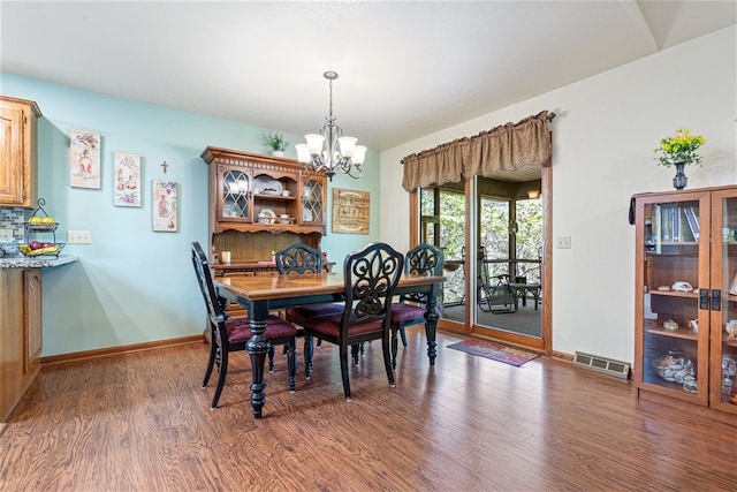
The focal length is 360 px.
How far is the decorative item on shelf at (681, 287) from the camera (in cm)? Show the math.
Endpoints: (671, 287), (693, 289)
Real size ≈ 14.7 cm
Size in pixels = √((693 - 671)² + (289 - 287)²) = 22 px
Distance = focal length · real size / size in pixels = 360 · 14.7 / 22 = 240.5 cm
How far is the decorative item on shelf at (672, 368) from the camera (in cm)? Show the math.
Endpoints: (655, 367), (695, 367)
Real size ≈ 26.3 cm
Size in pixels = 695 - 655 = 40 px
Distance = focal length · real size / size in pixels = 360 · 26.3 / 40 = 236.7 cm
